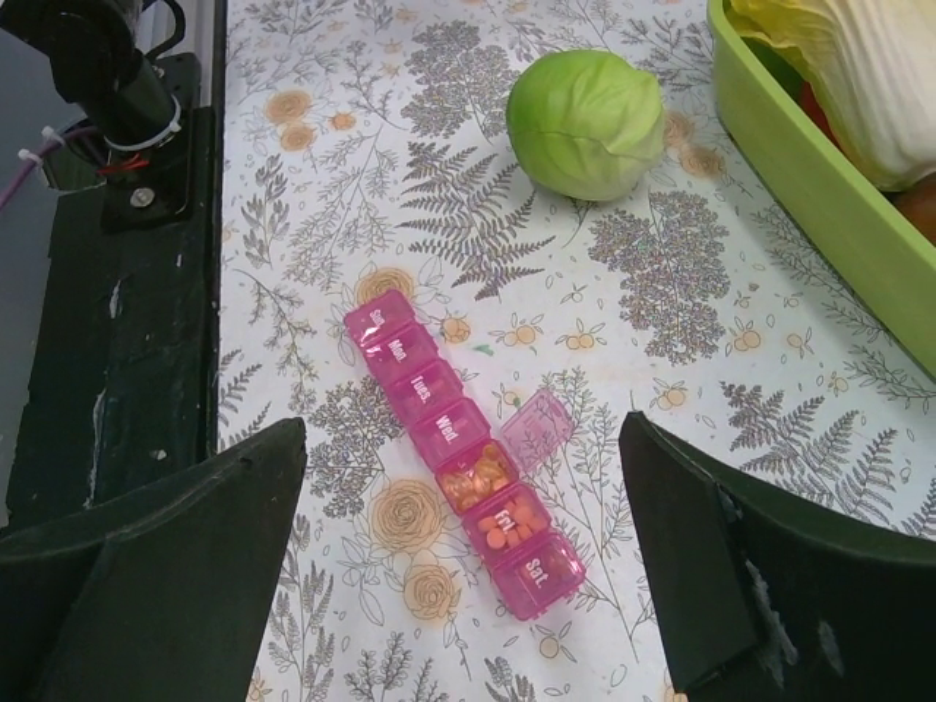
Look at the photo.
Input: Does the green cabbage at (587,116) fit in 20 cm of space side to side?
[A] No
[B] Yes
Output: [B] Yes
